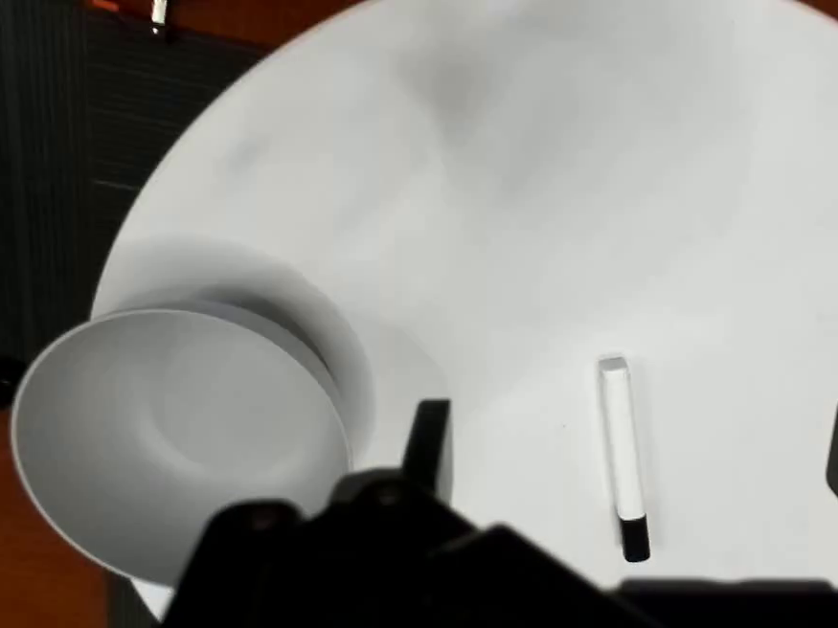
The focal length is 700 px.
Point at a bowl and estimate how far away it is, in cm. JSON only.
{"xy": [186, 431], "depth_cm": 42.7}
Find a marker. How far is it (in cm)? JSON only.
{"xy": [623, 450], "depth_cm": 43.1}
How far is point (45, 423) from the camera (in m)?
0.372
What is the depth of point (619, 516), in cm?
45.0
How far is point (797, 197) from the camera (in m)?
0.390
